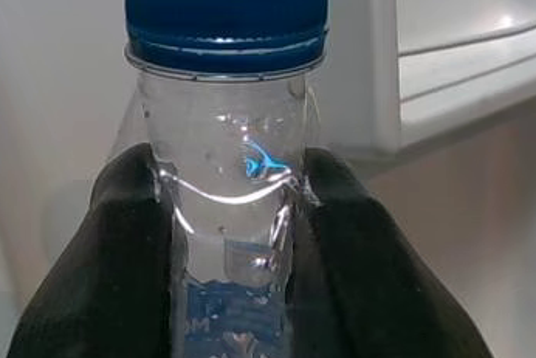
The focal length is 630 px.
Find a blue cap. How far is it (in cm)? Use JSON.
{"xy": [226, 10], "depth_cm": 7.6}
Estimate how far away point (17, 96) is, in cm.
19.4
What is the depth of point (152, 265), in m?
0.069
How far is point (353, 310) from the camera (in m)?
0.064
